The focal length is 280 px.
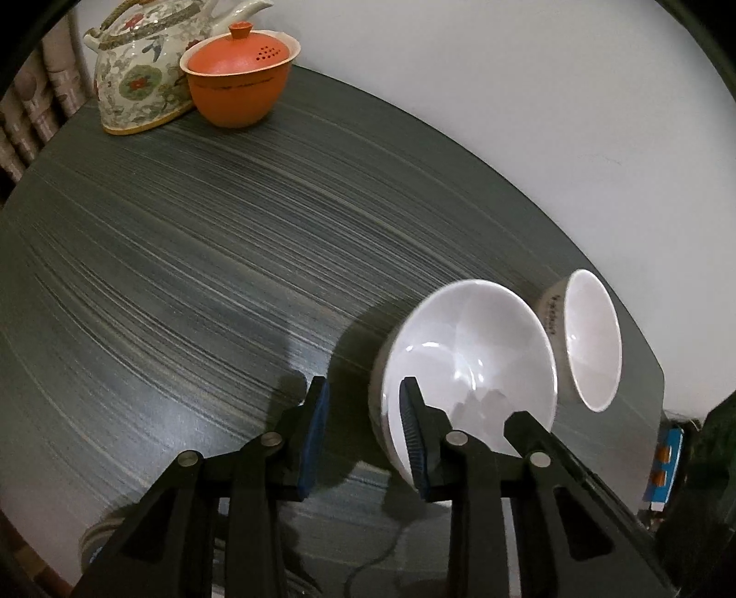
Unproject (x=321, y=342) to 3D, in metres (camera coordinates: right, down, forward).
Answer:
(-0.027, 0.019, 0.167)

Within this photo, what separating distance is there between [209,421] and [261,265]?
0.10 m

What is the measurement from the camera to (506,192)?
0.26 m

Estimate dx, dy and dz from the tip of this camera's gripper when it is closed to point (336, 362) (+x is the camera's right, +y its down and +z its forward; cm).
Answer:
(-1.8, -0.3, 3.6)

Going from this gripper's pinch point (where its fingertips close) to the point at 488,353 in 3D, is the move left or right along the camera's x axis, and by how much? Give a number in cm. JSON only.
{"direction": "right", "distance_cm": 7.5}

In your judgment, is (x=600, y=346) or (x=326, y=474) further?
(x=600, y=346)

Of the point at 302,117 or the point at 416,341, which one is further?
the point at 302,117

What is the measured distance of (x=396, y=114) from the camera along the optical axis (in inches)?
9.33

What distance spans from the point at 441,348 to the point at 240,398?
0.12 m

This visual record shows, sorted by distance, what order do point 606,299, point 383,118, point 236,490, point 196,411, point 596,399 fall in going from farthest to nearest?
1. point 383,118
2. point 606,299
3. point 596,399
4. point 196,411
5. point 236,490

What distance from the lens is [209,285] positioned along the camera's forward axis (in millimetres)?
152

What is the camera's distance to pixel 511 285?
0.747 ft

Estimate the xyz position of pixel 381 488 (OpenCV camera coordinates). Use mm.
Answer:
(9, 115, 157)

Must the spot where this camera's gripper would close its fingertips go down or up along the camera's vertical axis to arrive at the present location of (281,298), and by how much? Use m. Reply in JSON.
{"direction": "up", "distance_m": 0.042}

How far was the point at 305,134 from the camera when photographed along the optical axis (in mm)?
197

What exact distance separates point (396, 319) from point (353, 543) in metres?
0.16

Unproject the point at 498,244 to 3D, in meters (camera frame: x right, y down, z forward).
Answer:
(0.120, -0.060, 0.234)

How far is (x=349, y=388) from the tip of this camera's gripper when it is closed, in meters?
0.04

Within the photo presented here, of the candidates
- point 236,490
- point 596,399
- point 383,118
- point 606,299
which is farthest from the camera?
point 383,118

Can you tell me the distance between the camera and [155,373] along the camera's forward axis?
130 millimetres

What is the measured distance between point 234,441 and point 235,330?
2.56 inches

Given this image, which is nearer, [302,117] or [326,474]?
[326,474]

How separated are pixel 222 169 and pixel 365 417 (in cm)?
19.7

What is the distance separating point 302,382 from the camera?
0.16 metres

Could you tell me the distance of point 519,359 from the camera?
0.503 ft

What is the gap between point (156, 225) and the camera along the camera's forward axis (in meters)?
0.15

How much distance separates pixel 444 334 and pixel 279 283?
0.10 meters
